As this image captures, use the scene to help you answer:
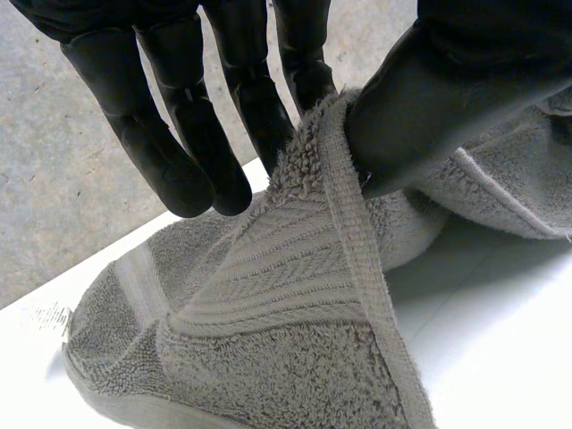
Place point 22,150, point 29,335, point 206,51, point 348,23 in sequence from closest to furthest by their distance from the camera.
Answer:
point 29,335 < point 22,150 < point 206,51 < point 348,23

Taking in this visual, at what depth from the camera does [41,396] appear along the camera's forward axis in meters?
0.346

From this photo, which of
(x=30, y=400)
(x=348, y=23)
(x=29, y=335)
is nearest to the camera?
(x=30, y=400)

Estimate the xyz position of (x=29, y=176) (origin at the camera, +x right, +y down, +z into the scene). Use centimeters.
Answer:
(-39.2, -6.3, 53.0)

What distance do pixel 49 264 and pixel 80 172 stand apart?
15.9 cm

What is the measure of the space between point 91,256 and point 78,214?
7.4 cm

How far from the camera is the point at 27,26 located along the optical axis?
501 mm

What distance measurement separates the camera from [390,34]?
89.0cm

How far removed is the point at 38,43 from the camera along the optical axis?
511 mm

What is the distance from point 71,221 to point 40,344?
0.219 m

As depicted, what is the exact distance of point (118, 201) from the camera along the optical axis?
606mm

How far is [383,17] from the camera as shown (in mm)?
869

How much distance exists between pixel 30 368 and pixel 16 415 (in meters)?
0.061

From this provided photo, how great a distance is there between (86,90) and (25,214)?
0.704 ft

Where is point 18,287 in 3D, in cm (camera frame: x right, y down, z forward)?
(-42.2, 11.0, 54.6)

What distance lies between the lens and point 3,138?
1.659 ft

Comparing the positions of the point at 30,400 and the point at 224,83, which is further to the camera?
the point at 224,83

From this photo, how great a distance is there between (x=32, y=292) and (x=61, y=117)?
0.280 m

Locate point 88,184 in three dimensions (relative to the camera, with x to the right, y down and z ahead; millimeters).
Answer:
(-327, -55, 577)

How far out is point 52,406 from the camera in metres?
0.331

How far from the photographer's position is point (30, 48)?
507 mm

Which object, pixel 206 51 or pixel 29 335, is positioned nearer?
pixel 29 335
